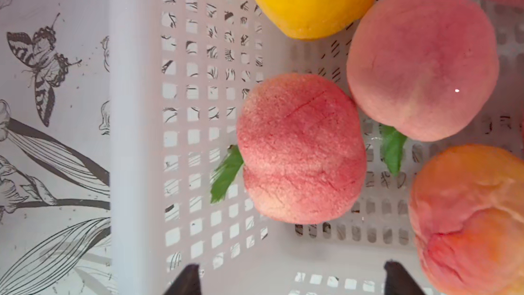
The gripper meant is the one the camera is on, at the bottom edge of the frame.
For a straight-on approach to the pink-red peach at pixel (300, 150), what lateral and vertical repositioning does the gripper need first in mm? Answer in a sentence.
The alignment correction needed for the pink-red peach at pixel (300, 150) in the tool frame is 3mm to the right and 4mm up.

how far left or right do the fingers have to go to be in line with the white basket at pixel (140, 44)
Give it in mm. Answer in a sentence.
The TCP must translate sideways to align with the white basket, by 65mm to the left.

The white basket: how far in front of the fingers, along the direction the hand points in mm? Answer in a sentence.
The axial distance from the jaws to the white basket is 68mm.

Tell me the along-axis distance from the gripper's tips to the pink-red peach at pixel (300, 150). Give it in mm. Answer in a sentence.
The fingertips would draw level with the pink-red peach at pixel (300, 150) after a forward move of 59mm.

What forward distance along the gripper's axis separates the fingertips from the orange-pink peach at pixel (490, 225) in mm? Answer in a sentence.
The approach-axis offset between the TCP and the orange-pink peach at pixel (490, 225) is 28mm.

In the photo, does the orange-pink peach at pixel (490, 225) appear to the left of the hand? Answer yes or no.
No.

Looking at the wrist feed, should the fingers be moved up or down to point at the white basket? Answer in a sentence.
In the gripper's camera frame, the direction toward the white basket is up.

